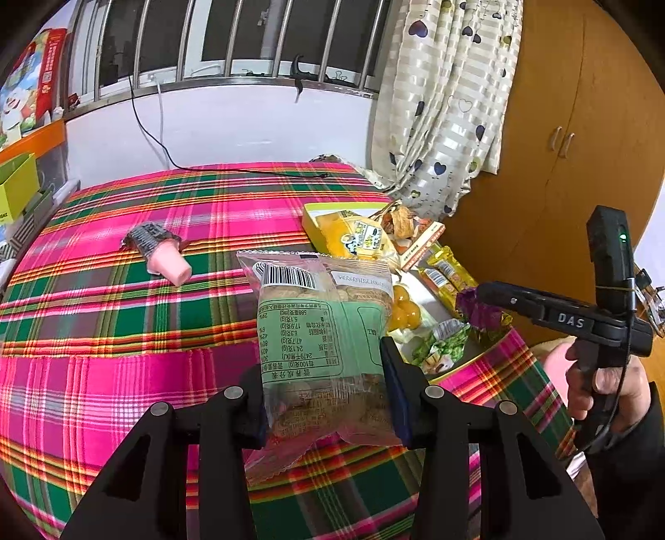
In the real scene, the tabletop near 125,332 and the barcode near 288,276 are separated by 20.7 centimetres, point to point.
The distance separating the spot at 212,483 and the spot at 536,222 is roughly 102.4 centimetres.
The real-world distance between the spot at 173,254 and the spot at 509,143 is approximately 108.1 centimetres.
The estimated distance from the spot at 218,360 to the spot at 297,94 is 74.1 centimetres.
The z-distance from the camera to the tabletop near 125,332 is 18.6 centimetres.
